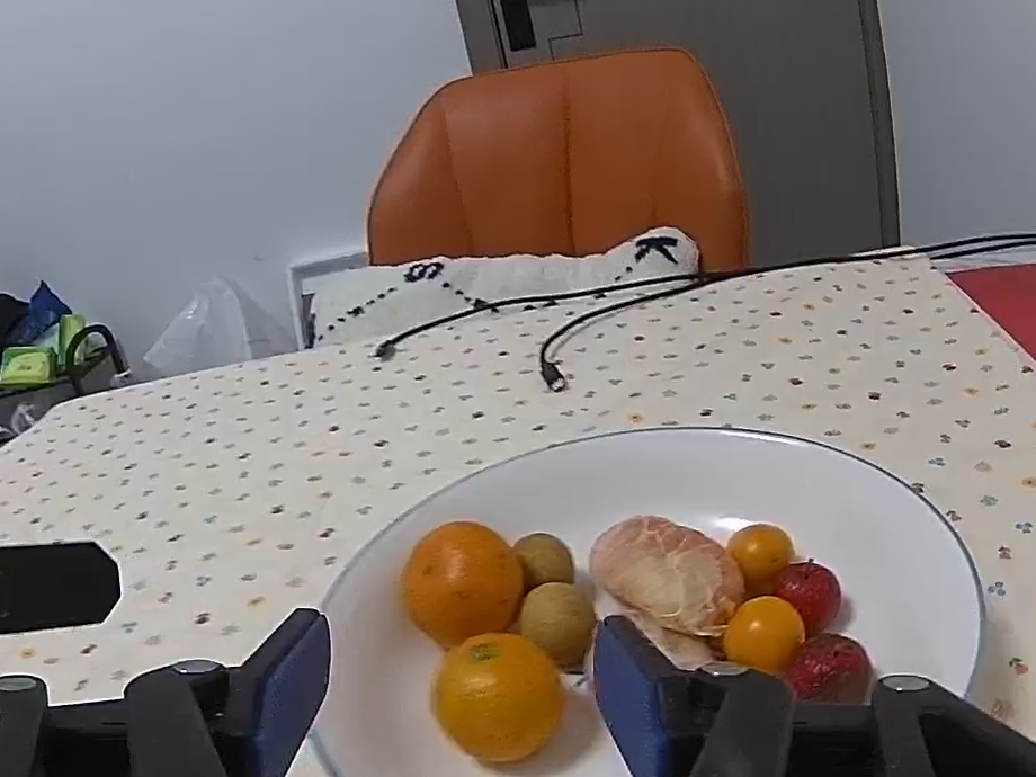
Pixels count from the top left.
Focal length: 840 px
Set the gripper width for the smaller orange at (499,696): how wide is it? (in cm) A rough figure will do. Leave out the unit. 4
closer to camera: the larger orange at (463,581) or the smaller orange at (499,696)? smaller orange
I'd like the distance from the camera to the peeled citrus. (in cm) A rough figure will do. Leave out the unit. 26
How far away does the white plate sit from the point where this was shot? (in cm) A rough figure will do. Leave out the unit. 27
